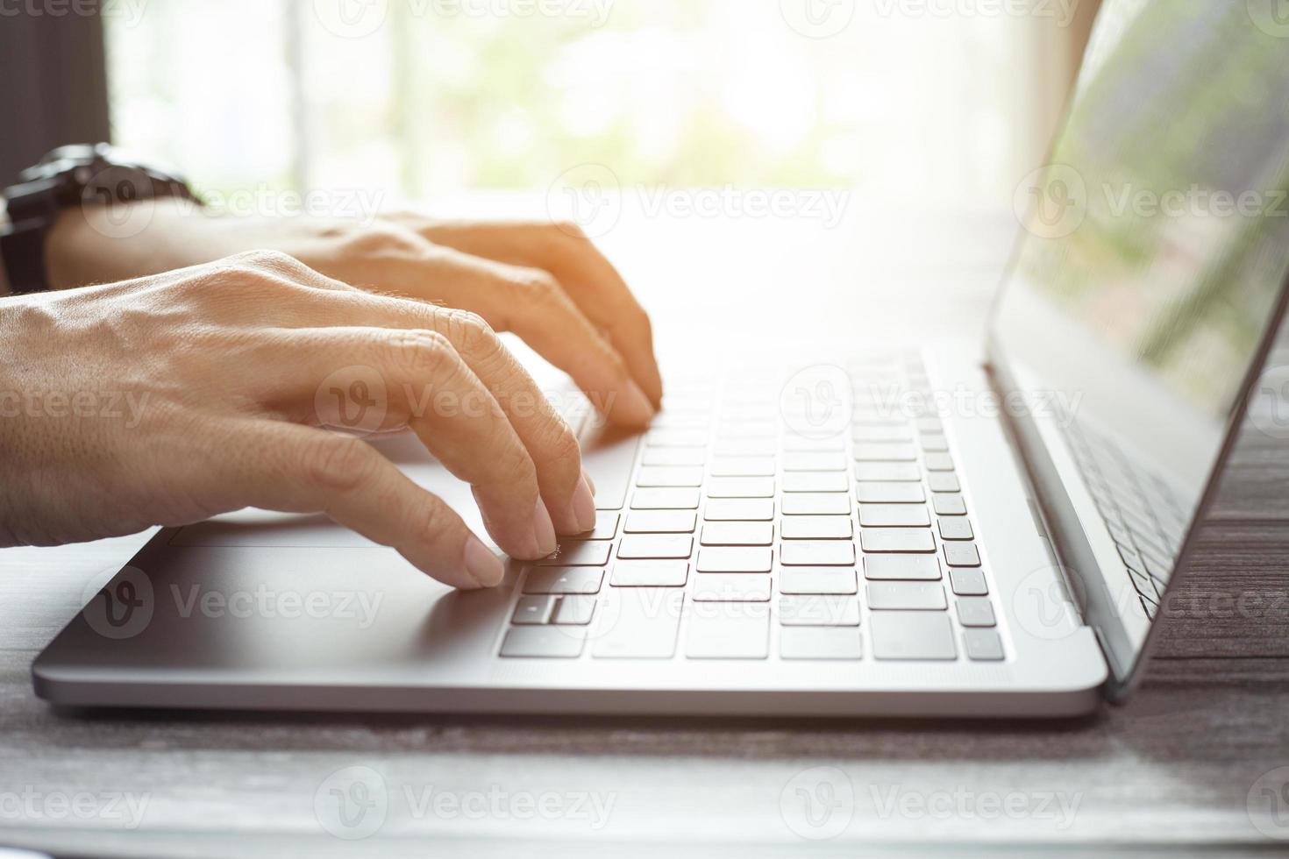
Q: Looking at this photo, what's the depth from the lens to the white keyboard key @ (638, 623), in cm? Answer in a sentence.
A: The z-distance from the camera to the white keyboard key @ (638, 623) is 32.1 cm.
